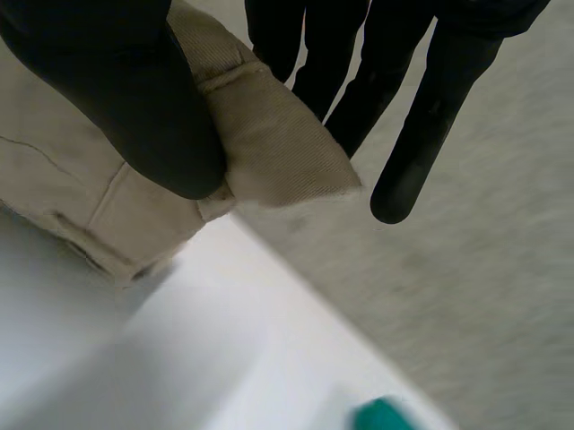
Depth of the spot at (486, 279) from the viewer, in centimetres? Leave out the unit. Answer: 54.7
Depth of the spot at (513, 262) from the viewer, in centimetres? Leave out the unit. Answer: 53.5
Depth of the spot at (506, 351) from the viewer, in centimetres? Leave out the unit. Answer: 54.9
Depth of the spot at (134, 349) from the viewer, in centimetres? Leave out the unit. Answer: 26.4
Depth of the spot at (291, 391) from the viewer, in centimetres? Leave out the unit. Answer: 34.6
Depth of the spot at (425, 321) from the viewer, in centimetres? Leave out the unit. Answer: 57.6
